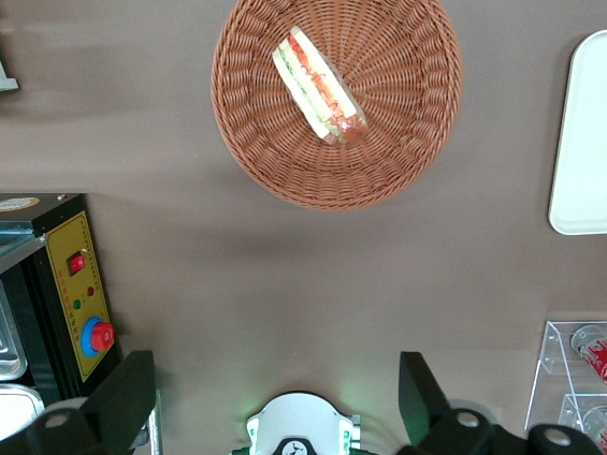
camera to the sandwich at [319, 87] distance pls
1. 0.21 m
2. 0.05 m
3. 0.10 m
4. 0.44 m
4.
At what distance from the camera does the basket at [394, 144] appear?
1. 0.26 m
2. 0.54 m
2.
Checking: how far is the point at [331, 232] from my camera right now?
1. 0.88 m
2. 0.61 m
3. 0.42 m
2.
